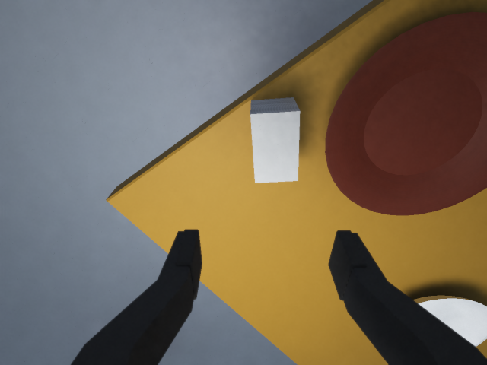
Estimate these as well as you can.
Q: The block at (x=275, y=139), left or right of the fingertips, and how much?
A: right: 0.5 in
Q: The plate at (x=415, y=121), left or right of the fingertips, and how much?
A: right: 5.0 in
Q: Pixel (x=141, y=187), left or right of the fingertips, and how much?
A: left: 4.3 in
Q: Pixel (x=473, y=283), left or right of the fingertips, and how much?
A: right: 10.2 in
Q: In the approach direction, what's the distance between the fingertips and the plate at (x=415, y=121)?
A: 5.1 in
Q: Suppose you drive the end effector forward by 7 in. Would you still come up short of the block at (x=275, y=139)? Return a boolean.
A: false
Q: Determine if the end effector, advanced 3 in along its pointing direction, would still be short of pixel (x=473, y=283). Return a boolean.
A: true
